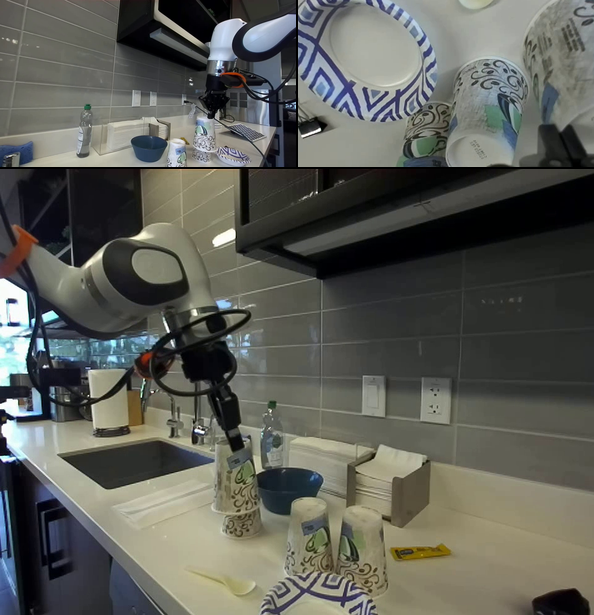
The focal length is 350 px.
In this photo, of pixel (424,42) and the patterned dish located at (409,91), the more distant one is the patterned dish located at (409,91).
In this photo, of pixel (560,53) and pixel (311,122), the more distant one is pixel (311,122).
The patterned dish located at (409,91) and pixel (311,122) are 0.15 m apart.
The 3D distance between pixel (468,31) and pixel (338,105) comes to 0.17 m.
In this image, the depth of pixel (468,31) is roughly 0.37 m.
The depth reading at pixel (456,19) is 0.37 m.
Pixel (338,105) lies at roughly 0.42 m from the camera.
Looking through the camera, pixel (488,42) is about 0.37 m away.
